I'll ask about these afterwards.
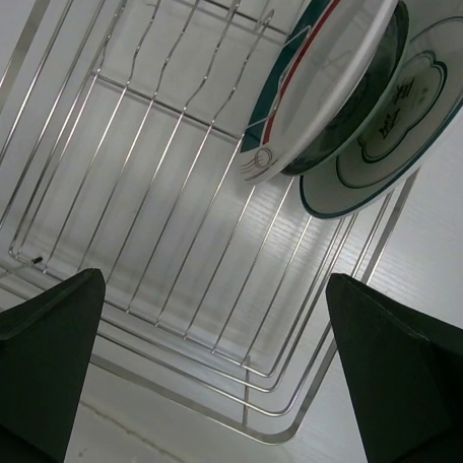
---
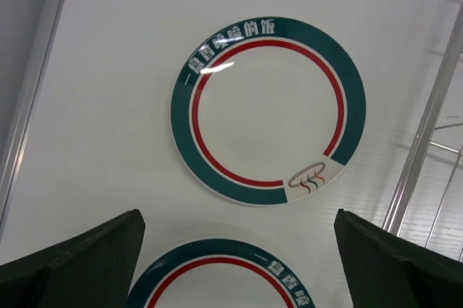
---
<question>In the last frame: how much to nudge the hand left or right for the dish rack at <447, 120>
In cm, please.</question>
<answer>right by 20.7</answer>
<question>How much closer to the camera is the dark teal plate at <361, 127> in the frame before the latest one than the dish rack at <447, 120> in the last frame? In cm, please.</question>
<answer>6.9</answer>
